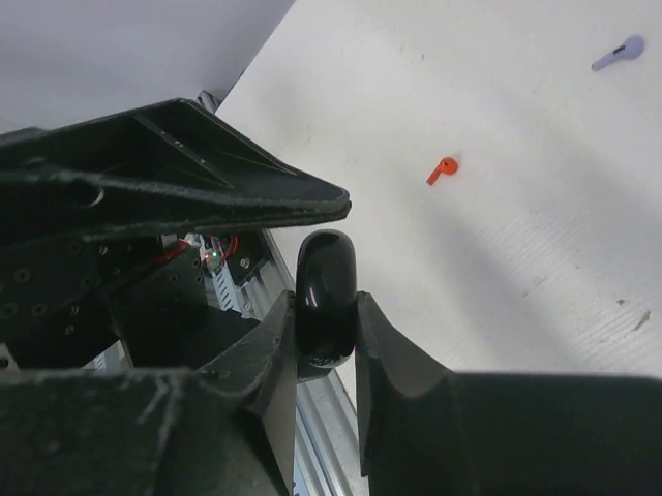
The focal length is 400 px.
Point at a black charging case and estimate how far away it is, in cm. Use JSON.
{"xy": [327, 274], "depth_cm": 12.6}
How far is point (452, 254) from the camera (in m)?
0.355
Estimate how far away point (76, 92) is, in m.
0.656
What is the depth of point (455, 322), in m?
0.340
